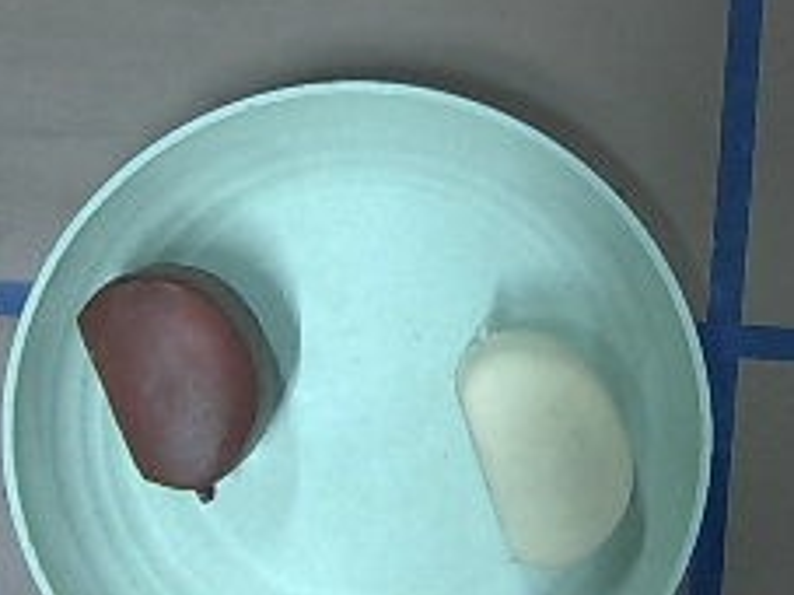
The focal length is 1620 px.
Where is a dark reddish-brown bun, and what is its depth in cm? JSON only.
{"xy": [180, 379], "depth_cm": 44.4}
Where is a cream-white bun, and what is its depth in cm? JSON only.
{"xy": [543, 439], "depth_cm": 45.0}
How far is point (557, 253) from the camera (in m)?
0.48
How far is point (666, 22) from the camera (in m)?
0.48
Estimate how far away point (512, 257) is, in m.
0.48
